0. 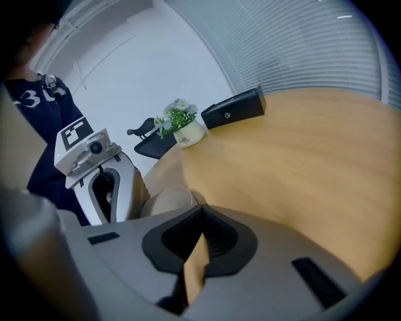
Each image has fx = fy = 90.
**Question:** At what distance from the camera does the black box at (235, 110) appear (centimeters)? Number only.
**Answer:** 29

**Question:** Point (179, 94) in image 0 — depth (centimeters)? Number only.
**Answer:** 90

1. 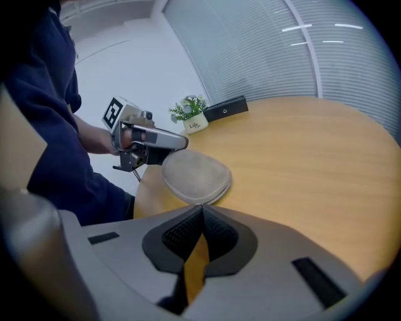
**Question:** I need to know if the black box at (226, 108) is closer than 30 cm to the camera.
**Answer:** nope

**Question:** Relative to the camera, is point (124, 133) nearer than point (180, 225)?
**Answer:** nope

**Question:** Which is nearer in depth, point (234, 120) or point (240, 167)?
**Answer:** point (240, 167)

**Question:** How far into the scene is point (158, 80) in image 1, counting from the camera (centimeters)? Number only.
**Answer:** 86

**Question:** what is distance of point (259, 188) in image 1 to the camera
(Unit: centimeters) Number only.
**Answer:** 12

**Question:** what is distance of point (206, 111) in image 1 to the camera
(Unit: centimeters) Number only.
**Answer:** 51

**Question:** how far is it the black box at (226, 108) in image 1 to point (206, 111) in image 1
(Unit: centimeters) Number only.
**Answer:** 11

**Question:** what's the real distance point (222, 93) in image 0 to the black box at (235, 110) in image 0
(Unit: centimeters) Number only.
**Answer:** 79

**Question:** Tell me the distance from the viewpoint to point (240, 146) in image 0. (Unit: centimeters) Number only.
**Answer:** 20

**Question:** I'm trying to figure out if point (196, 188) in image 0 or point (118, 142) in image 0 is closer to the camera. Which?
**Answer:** point (196, 188) in image 0

